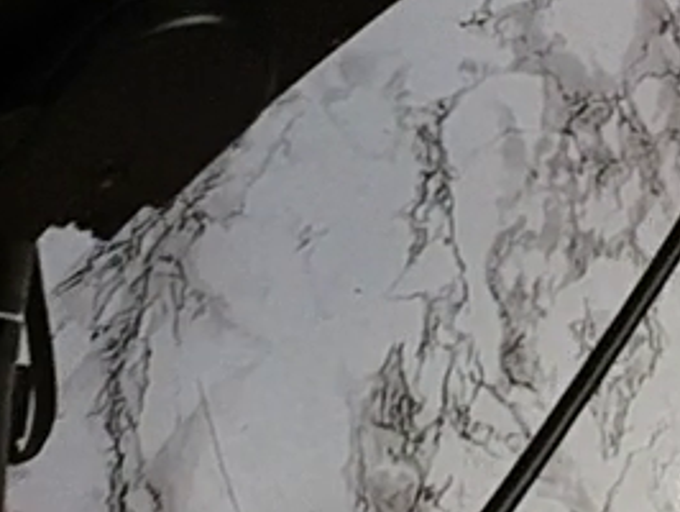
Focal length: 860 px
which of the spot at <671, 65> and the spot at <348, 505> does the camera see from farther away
the spot at <671, 65>
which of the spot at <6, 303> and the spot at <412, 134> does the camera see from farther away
the spot at <412, 134>
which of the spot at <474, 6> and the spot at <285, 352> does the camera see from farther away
the spot at <474, 6>
